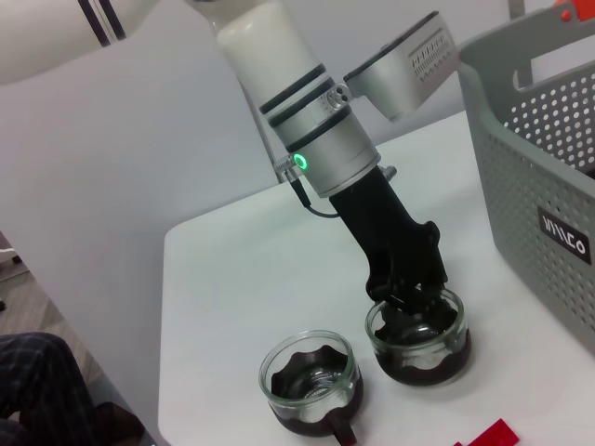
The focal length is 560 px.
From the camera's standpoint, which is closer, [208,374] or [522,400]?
[522,400]

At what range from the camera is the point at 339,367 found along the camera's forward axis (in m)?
0.45

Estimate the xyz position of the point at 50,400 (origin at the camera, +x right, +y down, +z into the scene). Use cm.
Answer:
(-56.7, 39.4, 127.7)

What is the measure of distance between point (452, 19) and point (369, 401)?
1.825 ft

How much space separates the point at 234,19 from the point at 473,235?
13.01 inches

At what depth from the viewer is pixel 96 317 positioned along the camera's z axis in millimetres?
894

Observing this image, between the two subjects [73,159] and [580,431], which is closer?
[580,431]

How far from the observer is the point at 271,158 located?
81.4cm

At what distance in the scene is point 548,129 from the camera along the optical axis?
536 millimetres

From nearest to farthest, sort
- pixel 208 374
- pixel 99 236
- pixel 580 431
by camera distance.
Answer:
pixel 580 431 → pixel 208 374 → pixel 99 236

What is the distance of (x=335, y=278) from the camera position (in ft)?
1.95

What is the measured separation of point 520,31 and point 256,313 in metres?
0.36

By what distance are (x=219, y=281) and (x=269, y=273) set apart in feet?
0.21

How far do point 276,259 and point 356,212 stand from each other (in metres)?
0.26

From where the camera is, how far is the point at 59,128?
2.405 ft

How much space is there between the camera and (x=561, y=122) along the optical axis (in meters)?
0.54

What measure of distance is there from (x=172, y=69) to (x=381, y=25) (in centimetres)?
28.1

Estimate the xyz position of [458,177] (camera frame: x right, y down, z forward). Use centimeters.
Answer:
(18.8, -5.9, 68.2)

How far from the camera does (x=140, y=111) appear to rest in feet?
2.43

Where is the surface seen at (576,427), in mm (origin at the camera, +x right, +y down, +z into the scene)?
(180, 133, 374)

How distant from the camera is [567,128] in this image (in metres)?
0.54

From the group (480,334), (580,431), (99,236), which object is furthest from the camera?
(99,236)

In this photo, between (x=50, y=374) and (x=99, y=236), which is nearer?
(x=99, y=236)
